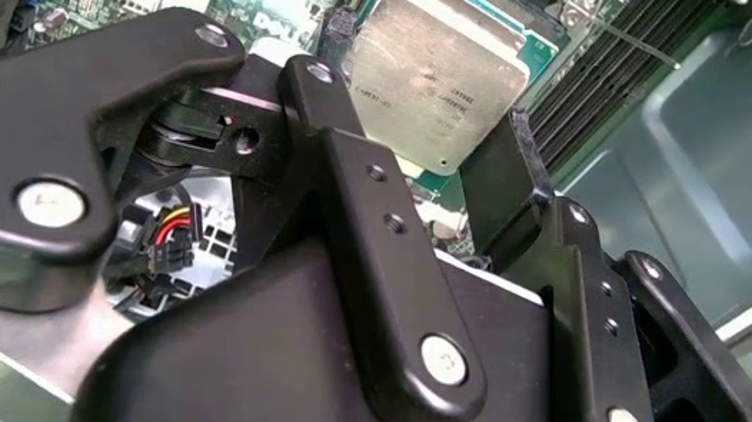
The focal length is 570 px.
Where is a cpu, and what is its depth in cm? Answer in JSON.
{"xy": [432, 82], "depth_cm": 14.2}
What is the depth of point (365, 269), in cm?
7.3
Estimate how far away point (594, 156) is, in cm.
33.3
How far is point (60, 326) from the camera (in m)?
0.063
